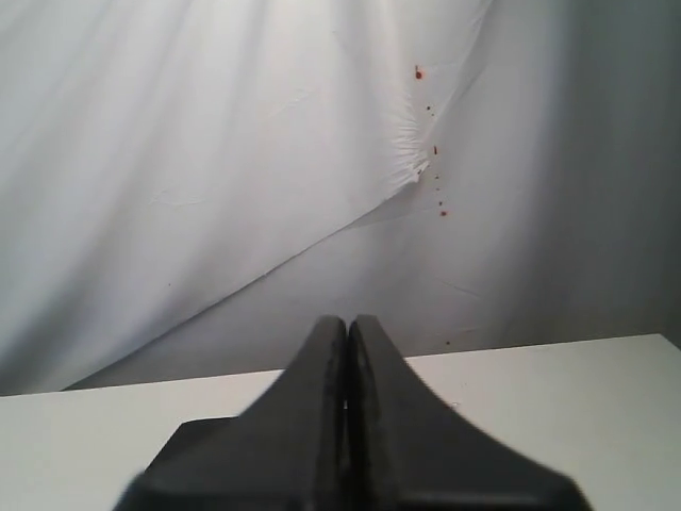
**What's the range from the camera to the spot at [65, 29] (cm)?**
about 88.3 cm

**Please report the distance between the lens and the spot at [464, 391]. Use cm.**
about 61.0 cm

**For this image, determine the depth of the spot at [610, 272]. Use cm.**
about 95.7 cm

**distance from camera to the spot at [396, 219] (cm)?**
about 95.5 cm

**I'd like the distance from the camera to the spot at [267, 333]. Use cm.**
about 101.0 cm

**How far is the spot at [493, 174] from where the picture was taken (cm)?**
about 93.2 cm

